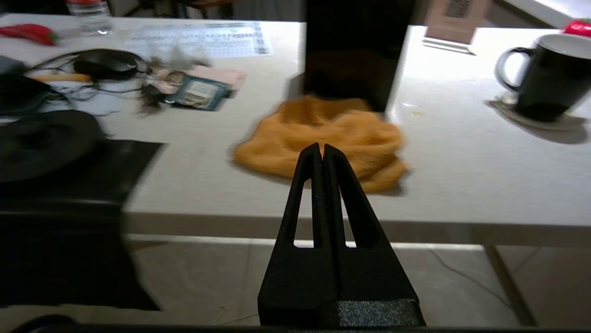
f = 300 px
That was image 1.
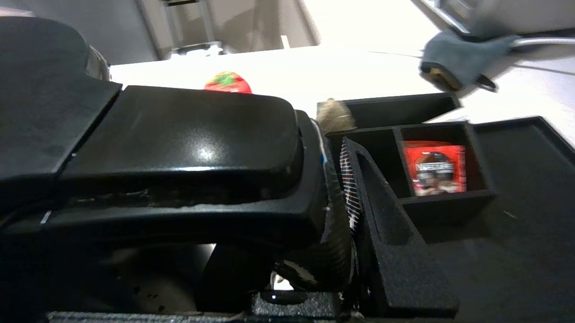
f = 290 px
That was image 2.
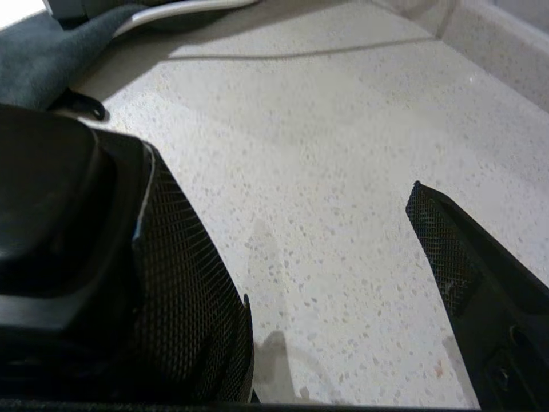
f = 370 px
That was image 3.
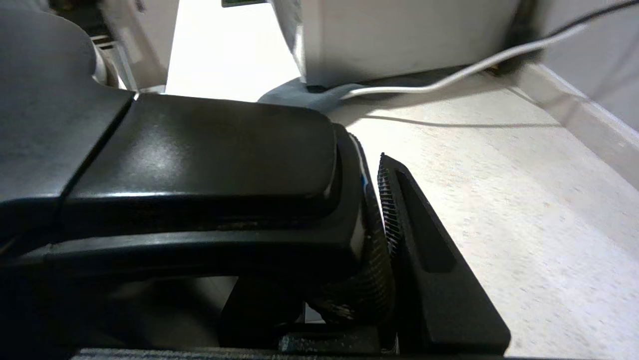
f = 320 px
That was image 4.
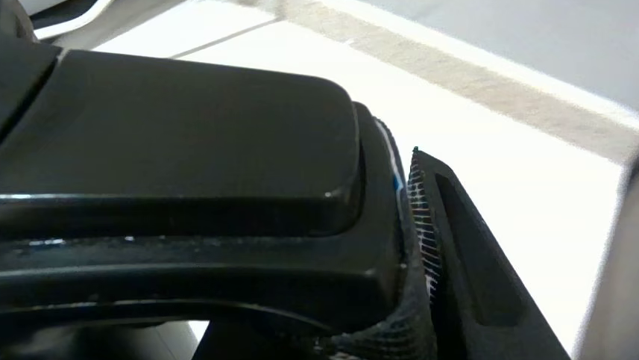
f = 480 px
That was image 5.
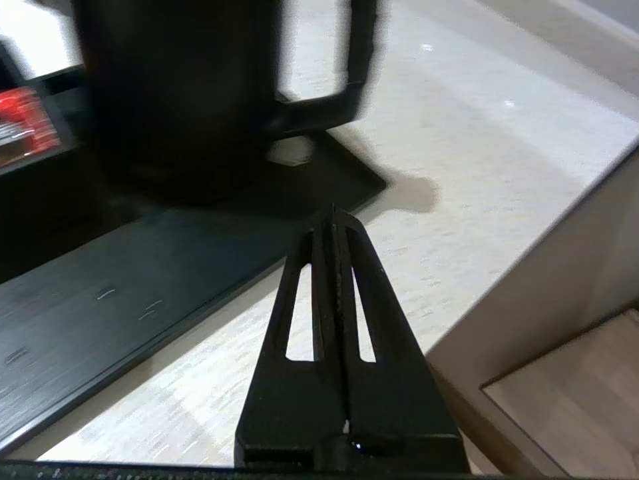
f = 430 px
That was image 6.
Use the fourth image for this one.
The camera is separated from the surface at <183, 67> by 59.8 cm.
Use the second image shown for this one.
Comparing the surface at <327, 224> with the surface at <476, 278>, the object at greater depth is the surface at <476, 278>.
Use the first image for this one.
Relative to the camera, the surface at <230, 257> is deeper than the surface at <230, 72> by 70.9 cm.
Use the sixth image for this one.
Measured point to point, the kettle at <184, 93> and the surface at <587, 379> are 120.5 cm apart.
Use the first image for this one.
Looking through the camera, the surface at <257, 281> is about 116.1 cm away.
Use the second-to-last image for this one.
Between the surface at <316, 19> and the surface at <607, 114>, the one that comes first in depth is the surface at <607, 114>.
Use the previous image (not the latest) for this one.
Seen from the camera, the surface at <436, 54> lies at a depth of 46.7 cm.
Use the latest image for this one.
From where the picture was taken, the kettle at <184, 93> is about 24.0 cm away.
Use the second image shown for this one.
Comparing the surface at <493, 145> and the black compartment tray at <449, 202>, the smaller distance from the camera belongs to the black compartment tray at <449, 202>.
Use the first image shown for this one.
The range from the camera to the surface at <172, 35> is 67.4 cm.
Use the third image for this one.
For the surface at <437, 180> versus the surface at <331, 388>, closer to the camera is the surface at <331, 388>.
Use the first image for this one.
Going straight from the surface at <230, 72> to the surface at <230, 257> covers 88.8 cm.
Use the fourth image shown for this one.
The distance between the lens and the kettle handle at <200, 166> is 5.9 cm.
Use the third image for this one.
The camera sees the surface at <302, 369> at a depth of 20.8 cm.
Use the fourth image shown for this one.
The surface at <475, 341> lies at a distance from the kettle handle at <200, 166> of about 6.2 cm.
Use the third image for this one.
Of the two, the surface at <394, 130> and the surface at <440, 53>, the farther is the surface at <440, 53>.
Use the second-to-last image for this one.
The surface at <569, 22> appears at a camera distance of 39.5 cm.
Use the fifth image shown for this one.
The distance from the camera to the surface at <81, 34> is 48.5 cm.
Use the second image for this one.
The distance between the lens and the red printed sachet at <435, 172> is 31.5 cm.
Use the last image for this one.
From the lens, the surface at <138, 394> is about 23.1 cm away.
